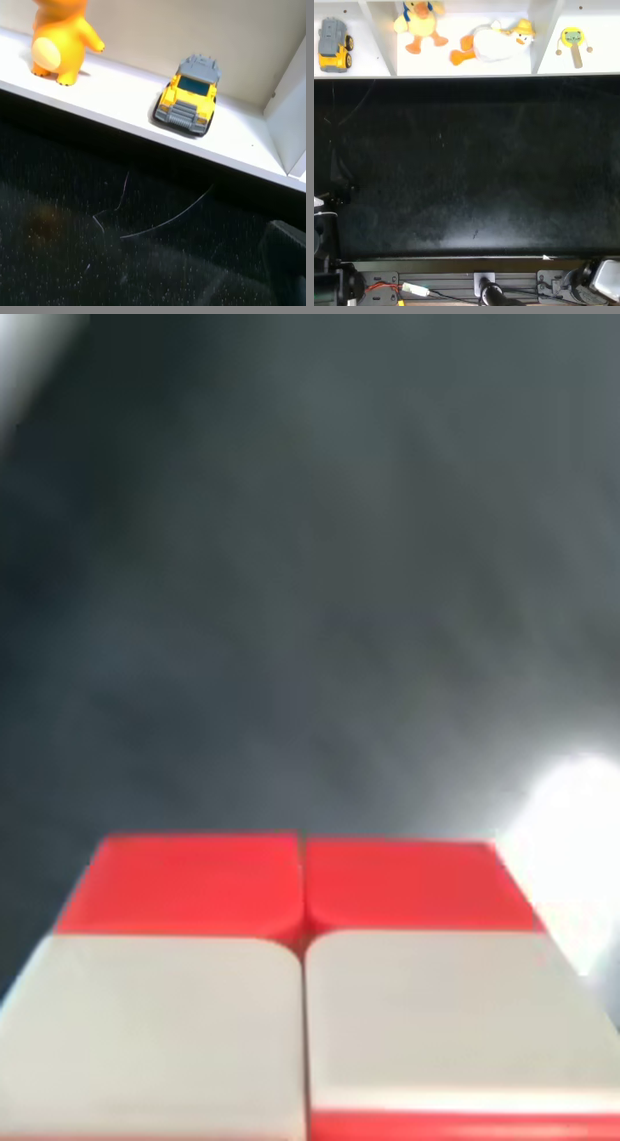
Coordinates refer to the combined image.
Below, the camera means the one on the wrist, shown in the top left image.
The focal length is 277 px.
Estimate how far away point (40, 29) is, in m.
0.318
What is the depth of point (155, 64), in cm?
44.8
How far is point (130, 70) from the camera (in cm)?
43.9
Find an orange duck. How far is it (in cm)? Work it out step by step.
Location: (62, 42)
Edges: (31, 42), (103, 42)
Apparent span = 103 - 31 = 72 px
True span: about 8.5 cm
Depth = focal length * true span / apparent span = 277 * 8.5 / 72 = 32.7 cm
